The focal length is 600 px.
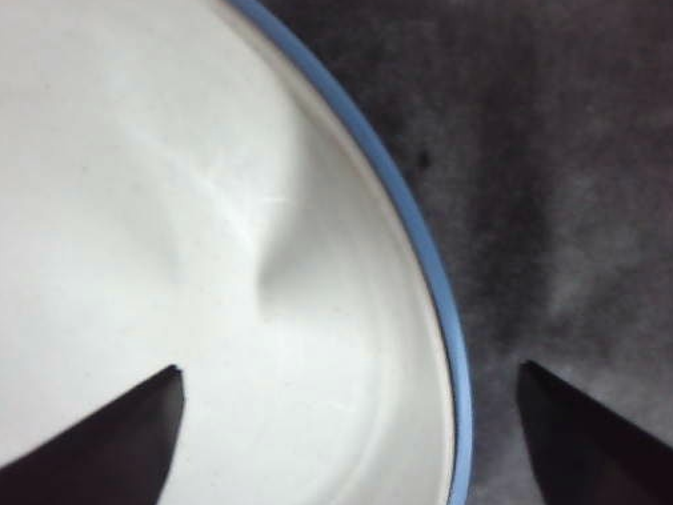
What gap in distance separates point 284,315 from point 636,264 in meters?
0.077

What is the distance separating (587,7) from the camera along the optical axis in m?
0.107

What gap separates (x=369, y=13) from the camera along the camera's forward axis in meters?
0.121

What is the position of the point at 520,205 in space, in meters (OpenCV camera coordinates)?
(0.038, -0.010, 0.124)

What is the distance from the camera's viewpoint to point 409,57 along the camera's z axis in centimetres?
12.1

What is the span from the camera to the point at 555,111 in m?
0.115

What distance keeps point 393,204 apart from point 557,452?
0.051 meters

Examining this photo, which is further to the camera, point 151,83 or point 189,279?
point 189,279

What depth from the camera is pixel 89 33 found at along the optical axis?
12.9cm

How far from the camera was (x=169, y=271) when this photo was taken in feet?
0.501

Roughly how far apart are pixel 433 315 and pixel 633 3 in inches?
2.57

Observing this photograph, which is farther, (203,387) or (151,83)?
(203,387)

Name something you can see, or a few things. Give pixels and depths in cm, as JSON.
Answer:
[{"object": "white plate", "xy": [113, 256], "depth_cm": 15.8}]

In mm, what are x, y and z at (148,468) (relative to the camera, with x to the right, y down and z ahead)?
(-33, 38, 107)

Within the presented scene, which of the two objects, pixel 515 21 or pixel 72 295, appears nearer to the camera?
pixel 515 21

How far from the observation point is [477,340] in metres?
0.139

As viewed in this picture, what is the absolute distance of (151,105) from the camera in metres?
0.134
